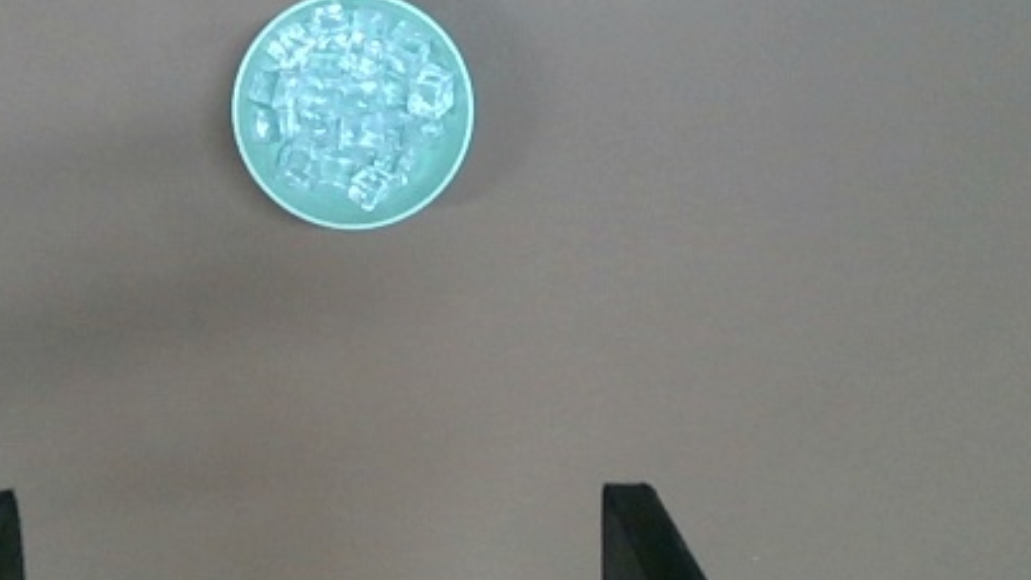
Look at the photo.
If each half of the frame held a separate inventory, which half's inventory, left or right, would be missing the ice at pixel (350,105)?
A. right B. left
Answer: A
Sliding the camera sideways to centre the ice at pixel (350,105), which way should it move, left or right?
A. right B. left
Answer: B
